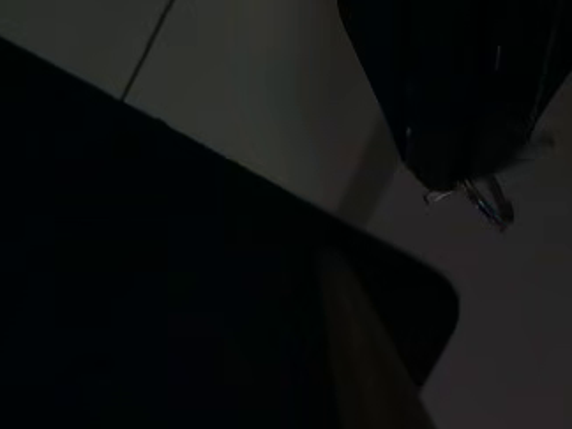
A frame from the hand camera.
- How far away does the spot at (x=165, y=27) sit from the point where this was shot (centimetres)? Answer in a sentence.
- The spot at (x=165, y=27) sits 73 centimetres from the camera.
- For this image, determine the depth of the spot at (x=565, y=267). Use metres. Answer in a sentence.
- From the lens, the spot at (x=565, y=267) is about 0.67 metres away.
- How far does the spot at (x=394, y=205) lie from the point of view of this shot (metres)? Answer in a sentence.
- The camera is separated from the spot at (x=394, y=205) by 0.69 metres.
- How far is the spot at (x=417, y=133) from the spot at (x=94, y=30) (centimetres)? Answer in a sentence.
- The spot at (x=417, y=133) and the spot at (x=94, y=30) are 71 centimetres apart.
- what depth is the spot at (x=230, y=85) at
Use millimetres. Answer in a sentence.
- In camera coordinates, the spot at (x=230, y=85) has a depth of 722 millimetres.
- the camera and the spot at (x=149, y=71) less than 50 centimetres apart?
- no
